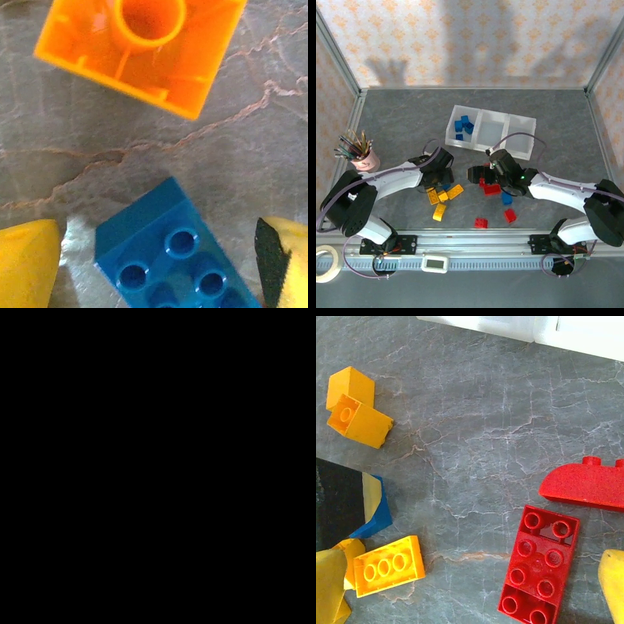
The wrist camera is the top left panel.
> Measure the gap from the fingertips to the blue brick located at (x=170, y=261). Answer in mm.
~10 millimetres
